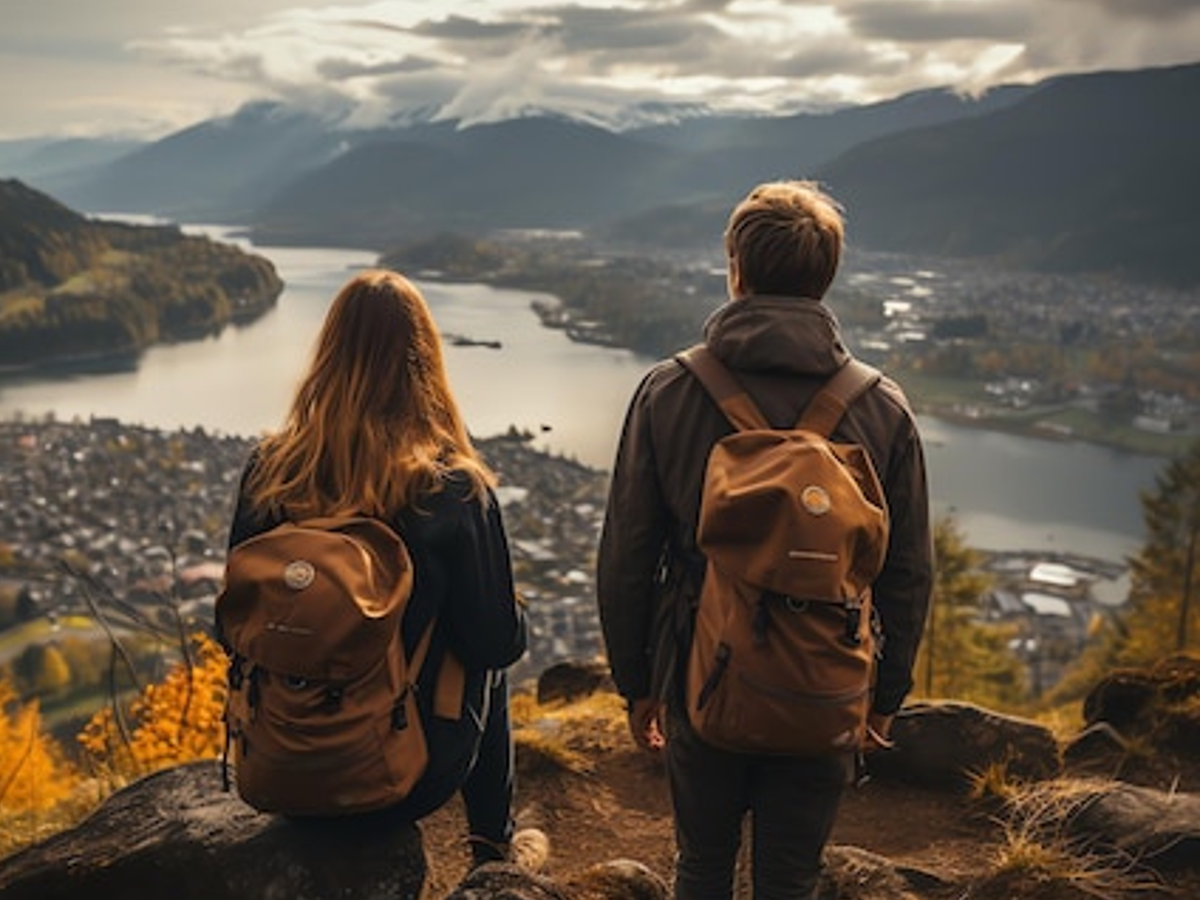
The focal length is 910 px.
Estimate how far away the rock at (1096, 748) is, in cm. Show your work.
Endpoints: (1063, 751), (1130, 750)
True size ≈ 35.7 cm
Apparent size = √((1130 − 1063)² + (751 − 750)²) = 67 px
Distance = focal length × true size / apparent size = 910 × 35.7 / 67 = 484.9 cm
